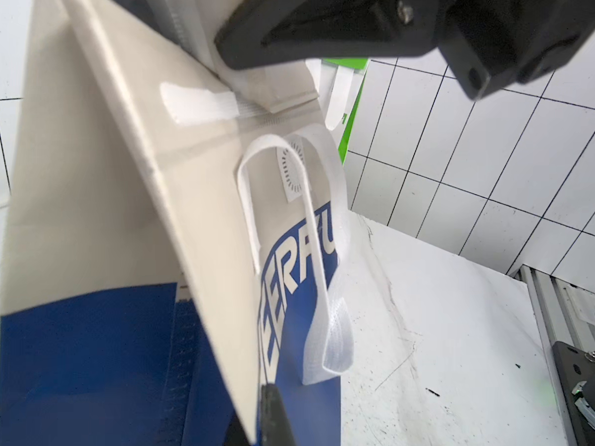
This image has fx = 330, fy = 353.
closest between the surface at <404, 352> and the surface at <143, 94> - the surface at <143, 94>
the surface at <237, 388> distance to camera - 2.9 in
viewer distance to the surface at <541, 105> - 22.4 in
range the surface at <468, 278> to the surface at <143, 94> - 23.6 in
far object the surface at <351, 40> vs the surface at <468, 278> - the surface at <468, 278>
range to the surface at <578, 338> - 20.2 in
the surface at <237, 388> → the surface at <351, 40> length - 4.4 in
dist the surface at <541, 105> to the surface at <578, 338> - 12.6 in
